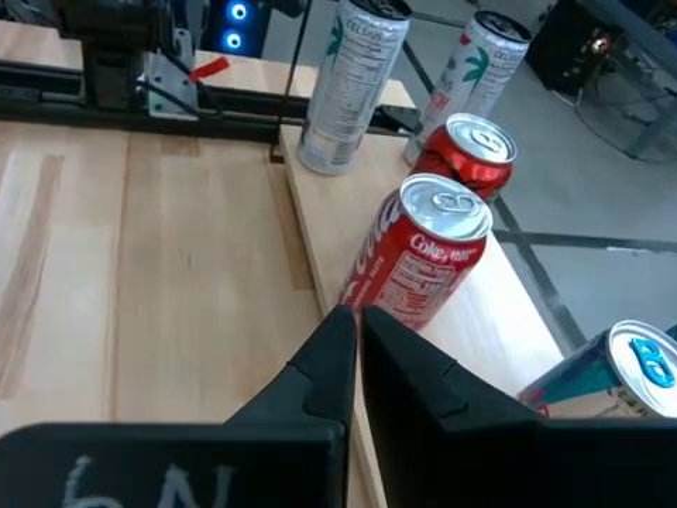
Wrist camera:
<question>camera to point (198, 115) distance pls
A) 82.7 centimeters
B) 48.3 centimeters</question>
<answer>B)</answer>
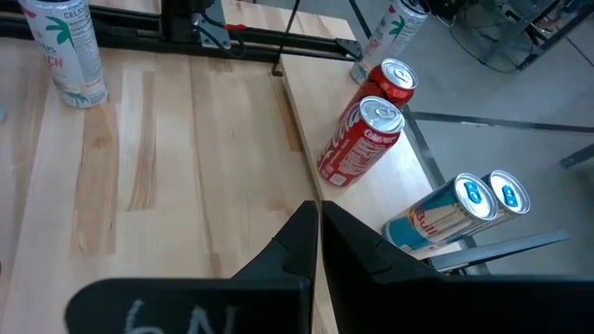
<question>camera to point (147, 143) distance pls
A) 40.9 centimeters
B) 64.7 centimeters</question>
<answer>A)</answer>
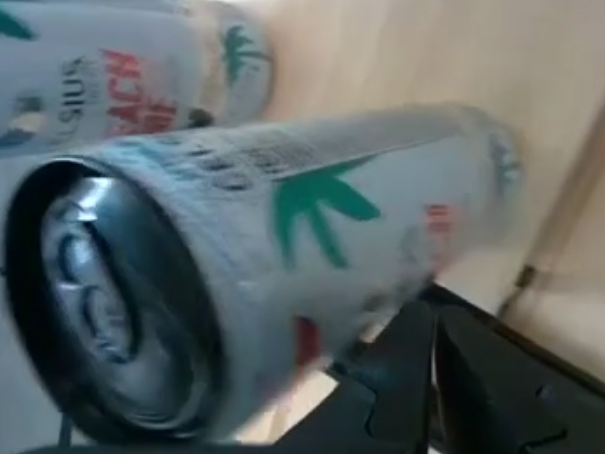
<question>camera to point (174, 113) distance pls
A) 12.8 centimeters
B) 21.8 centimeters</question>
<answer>B)</answer>
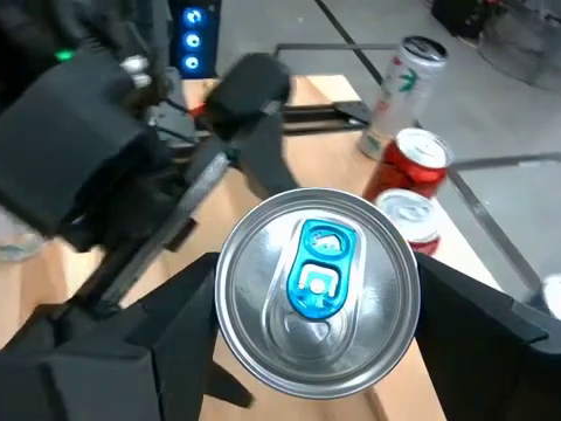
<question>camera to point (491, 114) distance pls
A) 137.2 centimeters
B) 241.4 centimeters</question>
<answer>B)</answer>
